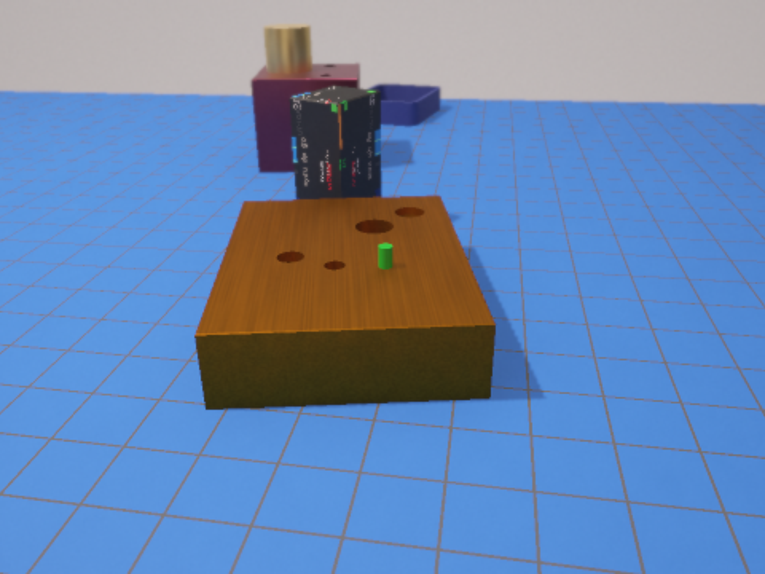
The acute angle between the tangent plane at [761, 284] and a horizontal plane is 0 deg.
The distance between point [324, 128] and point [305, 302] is 13.5 cm.
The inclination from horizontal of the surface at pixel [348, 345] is 90 deg.
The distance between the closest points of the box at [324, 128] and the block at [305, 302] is 0.9 cm.
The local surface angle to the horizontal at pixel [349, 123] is 90 deg.
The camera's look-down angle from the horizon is 26 deg.
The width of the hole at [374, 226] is 1.8 cm.
